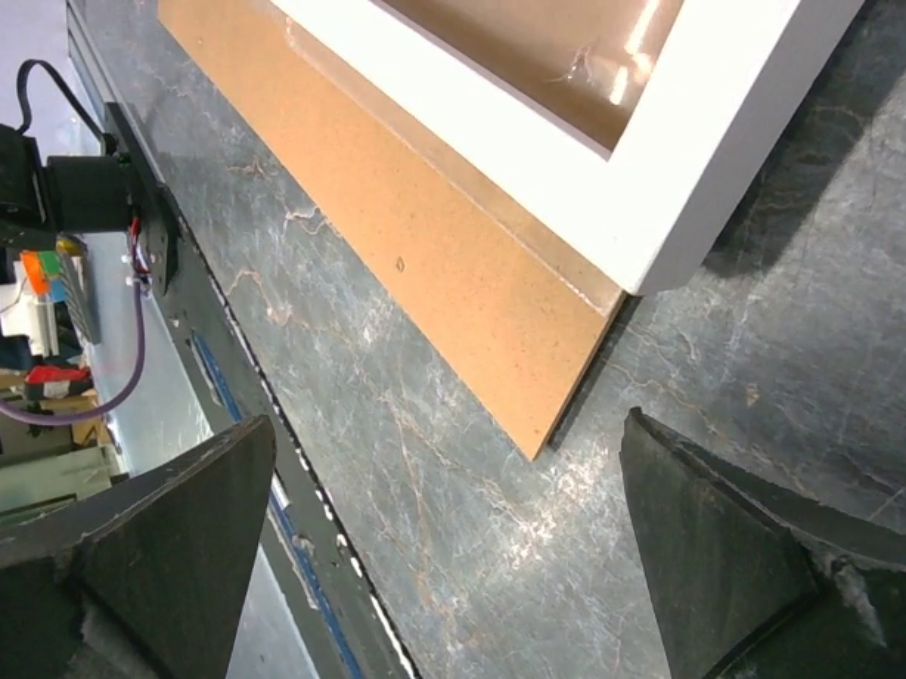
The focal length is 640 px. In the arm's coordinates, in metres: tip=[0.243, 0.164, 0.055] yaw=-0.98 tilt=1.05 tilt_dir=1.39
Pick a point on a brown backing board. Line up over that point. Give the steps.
Brown backing board: at (509, 324)
Where the gripper would land: (579, 391)
Gap right in the image: about -0.027 m
Gap up in the image: about 0.015 m
Image right, in the arm's axes = (cos(yaw), sin(yaw)) = (cos(-0.98), sin(-0.98)) = (0.557, -0.830)
Image up, in the arm's axes = (-sin(yaw), cos(yaw)) = (0.830, 0.557)
Move = gap right * image right + gap up * image up = -0.027 * (0.557, -0.830) + 0.015 * (0.830, 0.557) = (-0.003, 0.031) m
New position = tip + move = (0.243, 0.164) + (-0.003, 0.031) = (0.240, 0.195) m
Length of the move = sqrt((-0.003)^2 + 0.031^2) = 0.031 m
Lined up before moving (within 0.02 m)? 0.031 >= 0.02, so no
